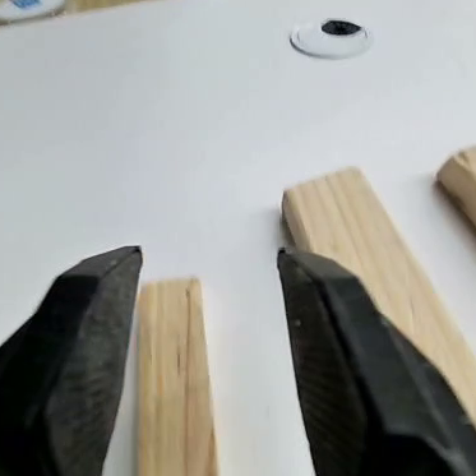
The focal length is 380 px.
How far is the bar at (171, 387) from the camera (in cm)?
12.8
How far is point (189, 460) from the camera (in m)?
0.12
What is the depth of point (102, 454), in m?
0.07
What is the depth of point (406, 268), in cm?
14.8
